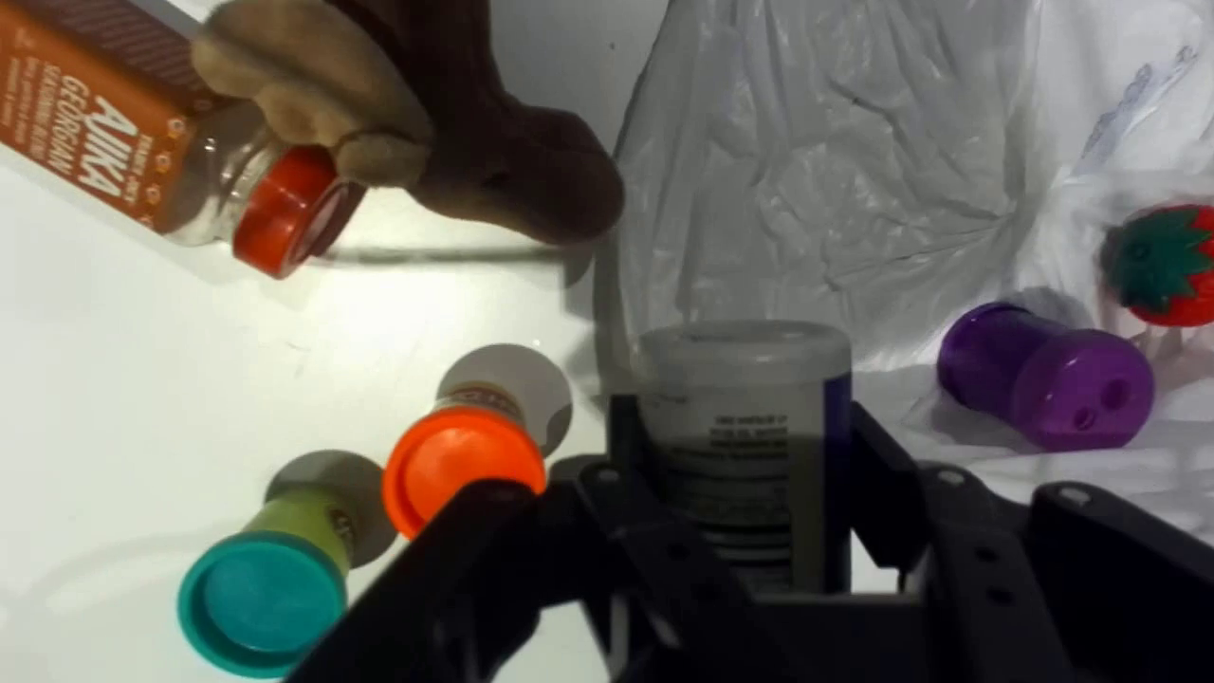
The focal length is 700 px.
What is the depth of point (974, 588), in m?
0.089
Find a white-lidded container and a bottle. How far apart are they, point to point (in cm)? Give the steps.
White-lidded container: pixel (744, 382), depth ≈ 13.0 cm
Bottle: pixel (157, 145), depth ≈ 18.9 cm
Offset in the image plane ≈ 16.0 cm
Depth offset = 18.9 - 13.0 = 5.9 cm
Straight-line distance = sqrt(offset in the image plane^2 + depth offset^2) = sqrt(16.0^2 + 5.9^2) = 17.1 cm
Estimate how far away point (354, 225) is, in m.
0.248
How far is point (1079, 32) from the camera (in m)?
0.255
